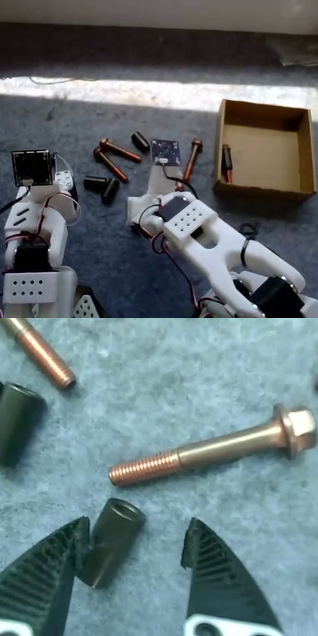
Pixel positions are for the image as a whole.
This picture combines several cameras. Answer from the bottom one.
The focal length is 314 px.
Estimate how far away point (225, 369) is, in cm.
12.0
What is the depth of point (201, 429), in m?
0.124
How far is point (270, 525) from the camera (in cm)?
12.1
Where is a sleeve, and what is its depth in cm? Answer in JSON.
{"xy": [109, 541], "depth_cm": 12.3}
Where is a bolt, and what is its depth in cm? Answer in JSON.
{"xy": [209, 448], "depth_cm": 11.6}
